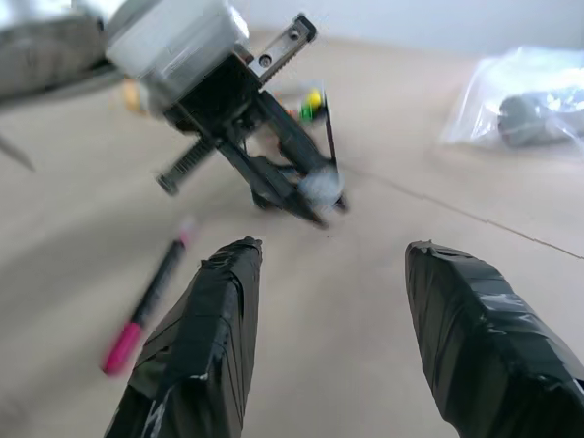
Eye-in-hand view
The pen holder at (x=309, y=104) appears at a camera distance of 0.298 m.
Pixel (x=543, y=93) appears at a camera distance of 0.375 m.
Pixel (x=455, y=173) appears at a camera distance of 0.361 m.
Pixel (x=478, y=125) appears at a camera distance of 0.383 m.
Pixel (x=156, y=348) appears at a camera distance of 0.062 m.
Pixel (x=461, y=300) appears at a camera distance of 0.068 m.
